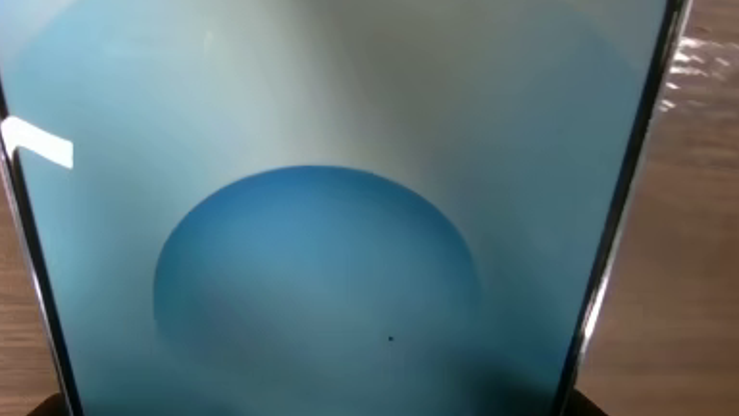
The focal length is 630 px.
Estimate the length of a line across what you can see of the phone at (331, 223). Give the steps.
Real size ~ 7.4 cm
Edges: (18, 223), (618, 223)
Size in the image = 618 - 18 = 600 px
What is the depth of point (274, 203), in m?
0.076
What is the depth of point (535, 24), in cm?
6.7
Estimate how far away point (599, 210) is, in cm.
7.6
